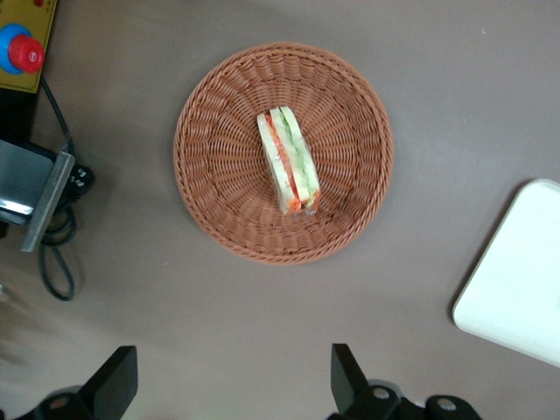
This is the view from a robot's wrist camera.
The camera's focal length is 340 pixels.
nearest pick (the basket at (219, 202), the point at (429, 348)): the basket at (219, 202)
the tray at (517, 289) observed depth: 55.1 cm
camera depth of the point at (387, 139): 44.3 cm
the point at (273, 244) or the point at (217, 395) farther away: the point at (217, 395)
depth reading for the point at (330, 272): 54.9 cm
